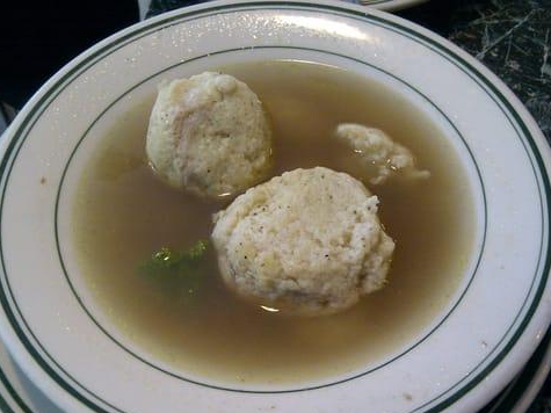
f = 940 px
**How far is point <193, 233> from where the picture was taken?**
347mm

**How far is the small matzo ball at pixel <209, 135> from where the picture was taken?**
343mm

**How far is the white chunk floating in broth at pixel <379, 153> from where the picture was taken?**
366mm

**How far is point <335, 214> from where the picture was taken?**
323mm

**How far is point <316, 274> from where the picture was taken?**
308mm

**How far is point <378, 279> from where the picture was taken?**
325mm

